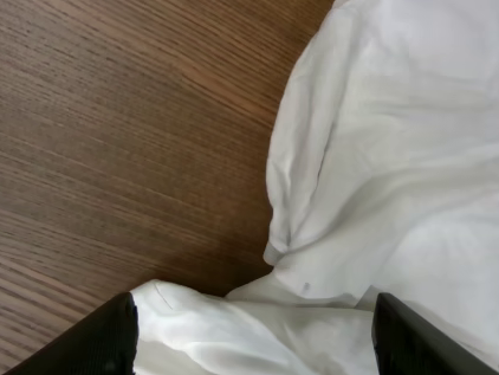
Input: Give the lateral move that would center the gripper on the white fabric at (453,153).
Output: 119 mm to the right
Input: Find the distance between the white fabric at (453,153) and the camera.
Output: 233 mm
